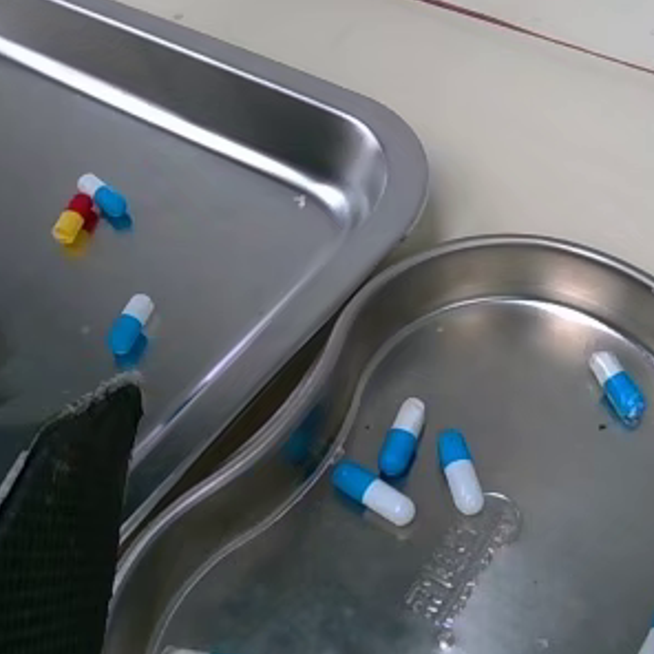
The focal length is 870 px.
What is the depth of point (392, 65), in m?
0.321
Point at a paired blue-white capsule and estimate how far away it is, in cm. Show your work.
Location: (396, 456)
Opposite edges: (390, 475), (416, 397)
Apparent size = sqrt((416 - 390)^2 + (475 - 397)^2) = 82 px
Real size: about 2.2 cm
Depth = focal length * real size / apparent size = 870 * 2.2 / 82 = 23.3 cm
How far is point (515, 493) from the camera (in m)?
0.210
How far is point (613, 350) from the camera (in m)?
0.227
